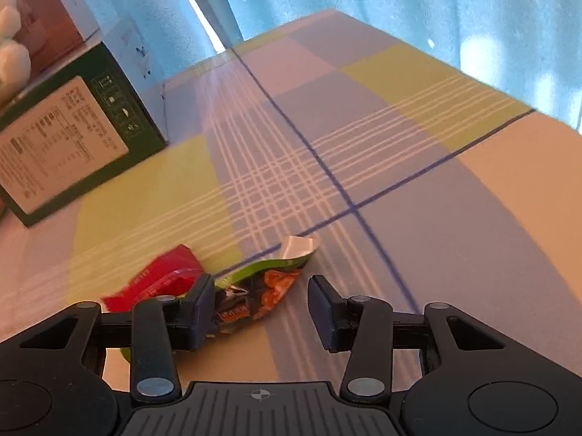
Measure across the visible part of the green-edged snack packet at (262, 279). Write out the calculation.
True size ≈ 2.5 cm
Opposite edges: (252, 263), (277, 303)
Apparent size = √((277 − 252)² + (303 − 263)²) = 47 px
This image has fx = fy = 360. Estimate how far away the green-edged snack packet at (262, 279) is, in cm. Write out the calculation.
Depth = focal length × true size / apparent size = 360 × 2.5 / 47 = 19.1 cm
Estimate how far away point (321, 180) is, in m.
0.242
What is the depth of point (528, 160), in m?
0.183
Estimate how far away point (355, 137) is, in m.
0.260
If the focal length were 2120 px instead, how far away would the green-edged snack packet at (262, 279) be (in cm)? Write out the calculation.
Depth = focal length × true size / apparent size = 2120 × 2.5 / 47 = 112.8 cm
